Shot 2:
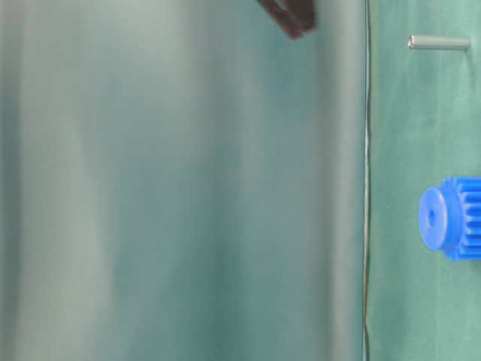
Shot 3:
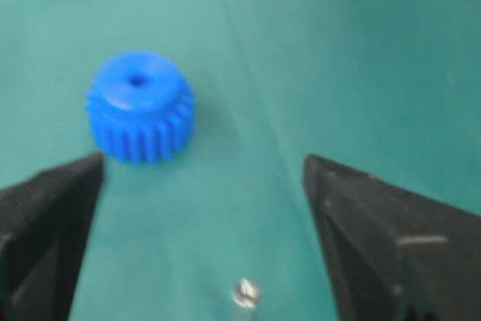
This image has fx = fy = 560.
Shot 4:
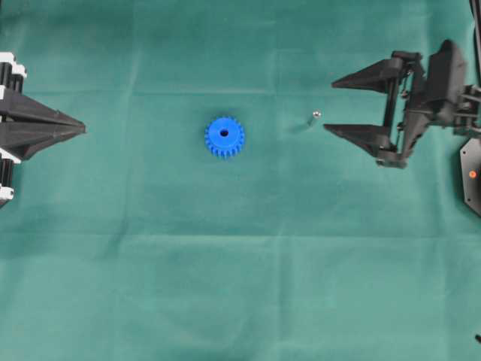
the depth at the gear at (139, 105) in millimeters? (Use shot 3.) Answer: 320 mm
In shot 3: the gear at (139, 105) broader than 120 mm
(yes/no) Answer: no
